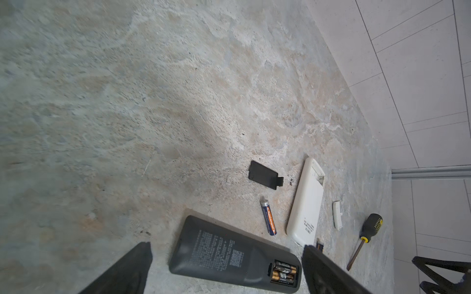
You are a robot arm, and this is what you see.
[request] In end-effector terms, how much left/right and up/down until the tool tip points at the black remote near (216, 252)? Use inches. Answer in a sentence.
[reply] The in-plane displacement between the gripper axis and the black remote near (216, 252) amounts to 0.3 in left and 2.3 in down.
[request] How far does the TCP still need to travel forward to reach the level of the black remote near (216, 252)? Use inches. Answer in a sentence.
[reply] In the gripper's forward direction, the gap from the tips to the black remote near (216, 252) measures 1.6 in.
